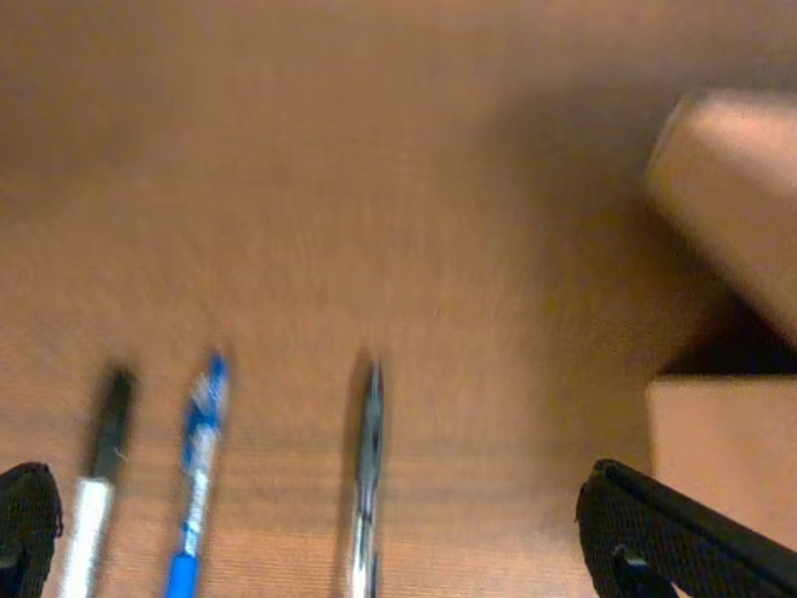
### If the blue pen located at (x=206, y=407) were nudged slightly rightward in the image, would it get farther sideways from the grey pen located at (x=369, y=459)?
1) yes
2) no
2) no

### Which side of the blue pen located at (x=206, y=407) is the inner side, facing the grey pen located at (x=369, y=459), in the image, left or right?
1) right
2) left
1) right

